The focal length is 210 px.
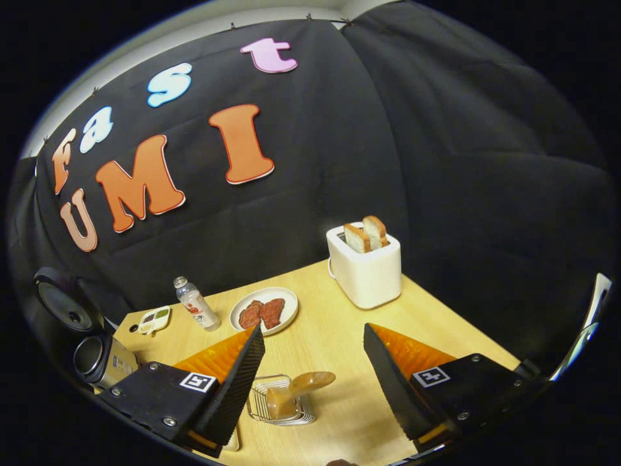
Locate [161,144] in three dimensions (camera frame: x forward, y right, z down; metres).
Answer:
(0.506, -0.508, -0.348)

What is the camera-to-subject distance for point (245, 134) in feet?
1.938

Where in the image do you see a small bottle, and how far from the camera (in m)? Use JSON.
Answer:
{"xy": [197, 312], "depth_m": 0.452}

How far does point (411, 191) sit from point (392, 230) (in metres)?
0.208

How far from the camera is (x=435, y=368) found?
0.062 m

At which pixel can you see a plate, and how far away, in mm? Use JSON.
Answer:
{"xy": [289, 305], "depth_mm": 506}

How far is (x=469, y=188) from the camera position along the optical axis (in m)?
0.508

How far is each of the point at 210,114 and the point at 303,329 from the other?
0.782 m

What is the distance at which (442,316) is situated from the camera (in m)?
0.329

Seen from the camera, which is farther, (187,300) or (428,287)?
(428,287)

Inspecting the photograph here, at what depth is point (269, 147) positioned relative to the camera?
2.064ft

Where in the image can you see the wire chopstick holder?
(280,401)

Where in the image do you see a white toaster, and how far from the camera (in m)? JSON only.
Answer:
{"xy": [365, 266], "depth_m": 0.377}

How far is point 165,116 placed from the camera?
47.5cm

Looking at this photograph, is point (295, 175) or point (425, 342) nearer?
point (425, 342)

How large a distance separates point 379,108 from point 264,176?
0.560 metres

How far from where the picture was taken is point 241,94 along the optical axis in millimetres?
534

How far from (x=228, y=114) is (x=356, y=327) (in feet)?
2.597

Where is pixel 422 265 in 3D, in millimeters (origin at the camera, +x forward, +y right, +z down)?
(811, 495, 161)

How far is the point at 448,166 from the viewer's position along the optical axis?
1.788 feet

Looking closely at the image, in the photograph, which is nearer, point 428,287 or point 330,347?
point 330,347
